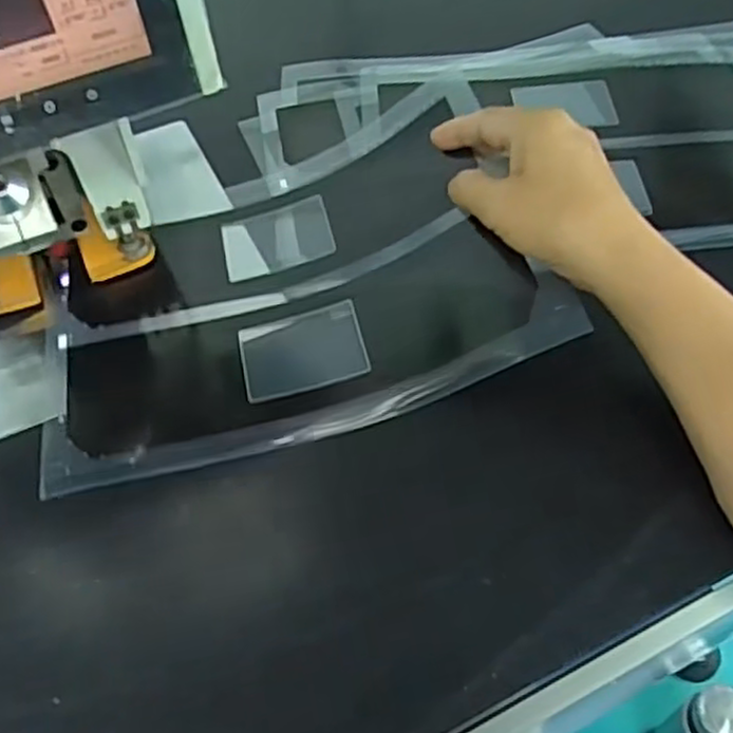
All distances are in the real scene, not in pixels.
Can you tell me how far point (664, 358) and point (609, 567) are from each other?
98 millimetres

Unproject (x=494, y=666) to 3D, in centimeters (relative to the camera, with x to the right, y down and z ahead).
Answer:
(5.4, 12.6, 32.6)

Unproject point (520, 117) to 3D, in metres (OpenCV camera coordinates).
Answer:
(0.079, -0.127, 0.398)

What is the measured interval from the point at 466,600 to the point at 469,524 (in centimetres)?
3.8

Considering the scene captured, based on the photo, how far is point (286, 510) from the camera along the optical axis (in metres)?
0.388

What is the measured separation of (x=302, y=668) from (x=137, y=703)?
0.233ft

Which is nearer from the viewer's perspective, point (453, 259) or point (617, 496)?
point (617, 496)

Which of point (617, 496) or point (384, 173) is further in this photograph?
point (384, 173)

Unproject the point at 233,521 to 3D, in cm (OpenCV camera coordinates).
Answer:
(-6.6, 7.7, 38.5)

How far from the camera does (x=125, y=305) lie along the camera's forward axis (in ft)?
1.599

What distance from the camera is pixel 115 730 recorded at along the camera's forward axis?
1.059ft

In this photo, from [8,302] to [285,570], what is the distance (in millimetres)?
235

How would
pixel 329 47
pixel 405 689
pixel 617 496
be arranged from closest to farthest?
pixel 405 689
pixel 617 496
pixel 329 47

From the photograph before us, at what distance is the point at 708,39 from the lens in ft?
1.941

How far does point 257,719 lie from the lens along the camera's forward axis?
0.326 m

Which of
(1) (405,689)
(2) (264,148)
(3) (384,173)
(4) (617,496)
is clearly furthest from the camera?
(2) (264,148)

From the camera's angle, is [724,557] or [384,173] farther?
[384,173]

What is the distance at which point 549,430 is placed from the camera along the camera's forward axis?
0.389 metres

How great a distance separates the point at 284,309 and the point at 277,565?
0.496 feet

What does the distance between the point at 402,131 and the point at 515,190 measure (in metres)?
0.130

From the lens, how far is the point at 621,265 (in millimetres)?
348

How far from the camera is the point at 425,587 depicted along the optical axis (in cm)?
35.5

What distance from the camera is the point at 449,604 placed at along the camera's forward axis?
1.138 feet
